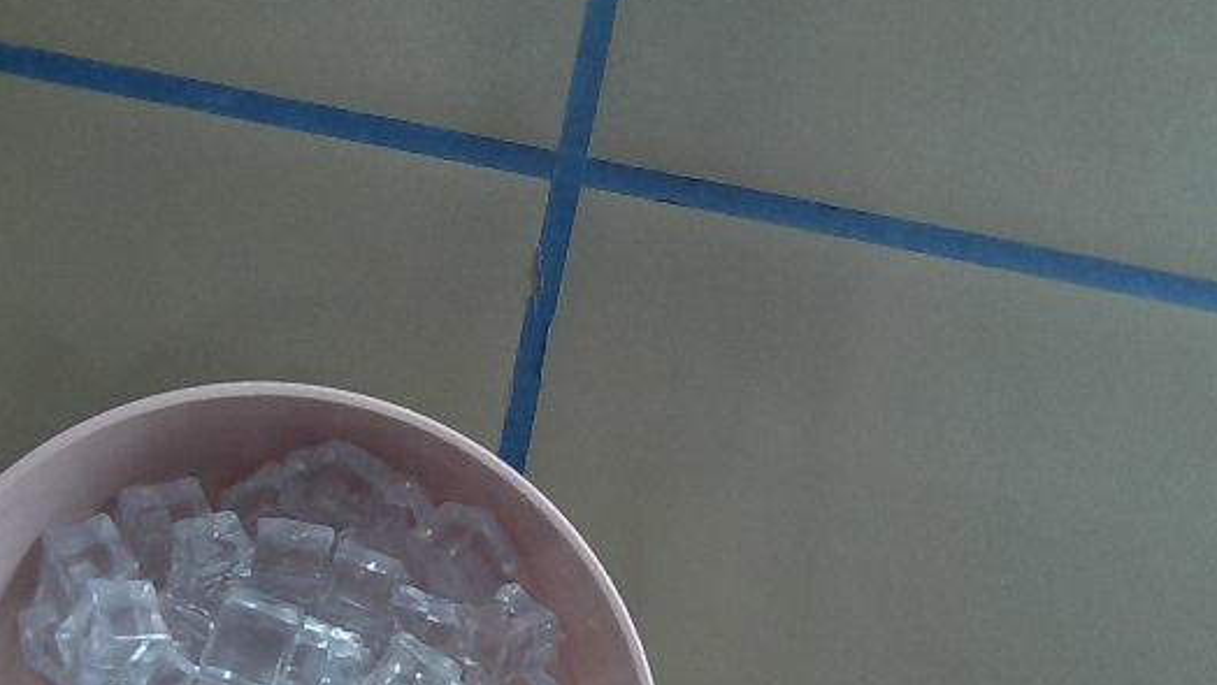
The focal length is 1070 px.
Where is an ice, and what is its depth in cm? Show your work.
Location: (147, 509)
Edges: (129, 541), (207, 504)
Apparent span = sqrt((207 - 129)^2 + (541 - 504)^2) = 86 px
Actual span: about 2.4 cm
Depth = focal length * actual span / apparent span = 1070 * 2.4 / 86 = 29.9 cm
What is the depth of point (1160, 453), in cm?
37.0
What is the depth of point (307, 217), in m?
0.364
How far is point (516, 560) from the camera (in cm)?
31.9
